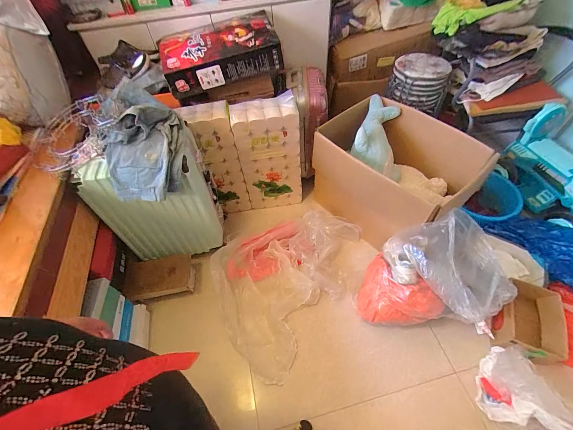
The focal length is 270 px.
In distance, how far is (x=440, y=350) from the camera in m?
1.137

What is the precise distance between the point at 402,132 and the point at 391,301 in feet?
2.925

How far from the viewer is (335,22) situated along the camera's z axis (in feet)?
4.769

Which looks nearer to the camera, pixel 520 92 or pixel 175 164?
pixel 175 164

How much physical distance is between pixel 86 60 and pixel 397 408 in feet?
6.569

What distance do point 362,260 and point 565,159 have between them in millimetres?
1086

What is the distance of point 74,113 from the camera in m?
1.044

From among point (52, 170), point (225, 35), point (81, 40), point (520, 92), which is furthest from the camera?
point (520, 92)

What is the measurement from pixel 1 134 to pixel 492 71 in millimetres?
2122

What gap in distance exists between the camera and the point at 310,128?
1401mm

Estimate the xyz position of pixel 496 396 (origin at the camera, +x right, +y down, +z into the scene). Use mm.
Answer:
(771, 667, 1003)

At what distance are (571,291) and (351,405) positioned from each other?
41.01 inches

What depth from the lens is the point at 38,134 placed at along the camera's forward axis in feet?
3.350

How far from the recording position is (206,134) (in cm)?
122.7

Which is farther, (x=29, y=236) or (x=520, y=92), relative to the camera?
(x=520, y=92)

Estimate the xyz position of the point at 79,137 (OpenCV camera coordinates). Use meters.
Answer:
(-0.764, -0.284, 1.010)

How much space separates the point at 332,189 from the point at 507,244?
0.889 metres

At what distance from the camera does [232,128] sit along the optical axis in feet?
3.969

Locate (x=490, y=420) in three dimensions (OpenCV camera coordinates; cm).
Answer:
(73.1, 73.7, 98.0)

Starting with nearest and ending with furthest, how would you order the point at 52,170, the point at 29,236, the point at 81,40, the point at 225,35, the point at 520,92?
the point at 29,236 < the point at 52,170 < the point at 225,35 < the point at 81,40 < the point at 520,92

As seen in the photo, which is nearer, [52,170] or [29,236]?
[29,236]

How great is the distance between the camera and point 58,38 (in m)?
1.205

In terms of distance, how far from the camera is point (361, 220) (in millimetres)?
1598
